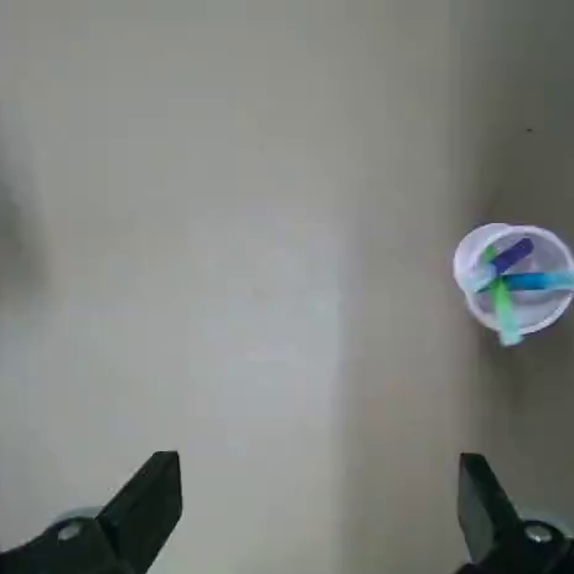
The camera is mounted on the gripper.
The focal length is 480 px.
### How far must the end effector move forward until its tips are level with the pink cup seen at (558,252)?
251 mm

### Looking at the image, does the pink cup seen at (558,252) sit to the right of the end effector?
yep

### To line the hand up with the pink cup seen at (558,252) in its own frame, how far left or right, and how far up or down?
right 177 mm and up 63 mm

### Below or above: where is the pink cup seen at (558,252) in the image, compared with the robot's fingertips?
above

